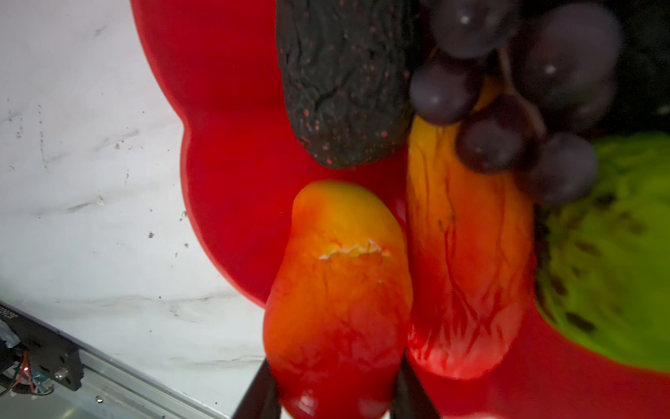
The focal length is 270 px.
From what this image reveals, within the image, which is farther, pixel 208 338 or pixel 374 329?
pixel 208 338

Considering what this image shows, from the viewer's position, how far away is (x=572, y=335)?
0.084m

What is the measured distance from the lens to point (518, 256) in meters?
0.088

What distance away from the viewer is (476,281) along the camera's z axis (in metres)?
0.091

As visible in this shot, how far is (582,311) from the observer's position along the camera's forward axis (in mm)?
77

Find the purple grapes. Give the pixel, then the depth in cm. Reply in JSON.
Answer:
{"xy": [497, 143], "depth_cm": 7.1}

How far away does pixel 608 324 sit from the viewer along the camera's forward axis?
7.3 cm

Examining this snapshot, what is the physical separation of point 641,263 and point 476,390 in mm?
79

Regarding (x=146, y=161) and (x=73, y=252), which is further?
(x=73, y=252)

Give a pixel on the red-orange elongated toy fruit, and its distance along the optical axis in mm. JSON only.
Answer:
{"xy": [336, 300], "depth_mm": 78}

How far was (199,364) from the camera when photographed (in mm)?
242

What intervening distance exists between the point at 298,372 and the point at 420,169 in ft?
0.227

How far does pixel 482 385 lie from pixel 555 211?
76mm

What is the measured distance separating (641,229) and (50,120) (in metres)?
0.299

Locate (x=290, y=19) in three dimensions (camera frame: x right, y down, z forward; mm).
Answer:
(-12, -49, 76)

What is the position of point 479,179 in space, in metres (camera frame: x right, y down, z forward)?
(0.045, -0.009, 0.086)

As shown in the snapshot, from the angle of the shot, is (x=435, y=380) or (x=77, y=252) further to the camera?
(x=77, y=252)

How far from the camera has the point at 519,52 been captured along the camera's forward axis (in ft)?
0.205

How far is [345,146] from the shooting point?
90 millimetres

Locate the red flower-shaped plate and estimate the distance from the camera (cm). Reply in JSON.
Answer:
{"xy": [222, 146], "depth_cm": 11.1}
